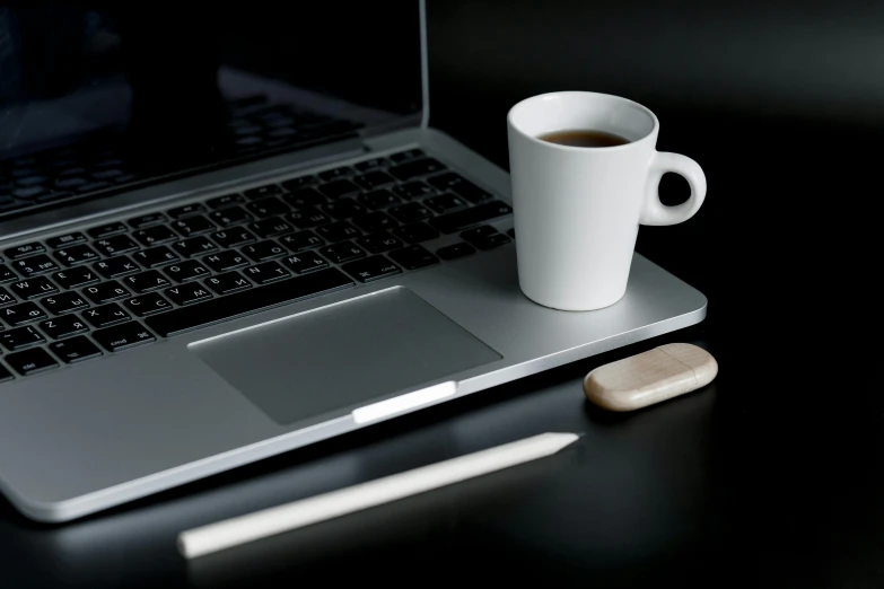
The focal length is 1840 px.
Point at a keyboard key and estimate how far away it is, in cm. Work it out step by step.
Pixel: (248, 302)
Endpoints: (151, 327), (350, 280)
Size in pixels = √((350 - 151)² + (327 - 280)²) = 204 px
True size ≈ 8.8 cm
Depth = focal length × true size / size in pixels = 1840 × 8.8 / 204 = 79.4 cm
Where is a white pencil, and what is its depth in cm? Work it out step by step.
Pixel: (368, 494)
Endpoints: (178, 548), (578, 437)
Size in pixels = √((578 - 178)² + (548 - 437)²) = 415 px
True size ≈ 15.6 cm
Depth = focal length × true size / size in pixels = 1840 × 15.6 / 415 = 69.2 cm
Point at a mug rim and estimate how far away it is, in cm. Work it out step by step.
Pixel: (584, 95)
Endpoints: (507, 117), (658, 123)
Size in pixels = √((658 - 507)² + (123 - 117)²) = 151 px
True size ≈ 6.3 cm
Depth = focal length × true size / size in pixels = 1840 × 6.3 / 151 = 76.8 cm
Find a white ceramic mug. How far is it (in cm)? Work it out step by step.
Pixel: (586, 196)
Endpoints: (568, 309), (604, 95)
Size in pixels = √((604 - 568)² + (309 - 95)²) = 217 px
True size ≈ 9.1 cm
Depth = focal length × true size / size in pixels = 1840 × 9.1 / 217 = 77.2 cm
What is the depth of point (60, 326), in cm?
77.4
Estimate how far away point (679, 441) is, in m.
0.731
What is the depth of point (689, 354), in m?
0.764
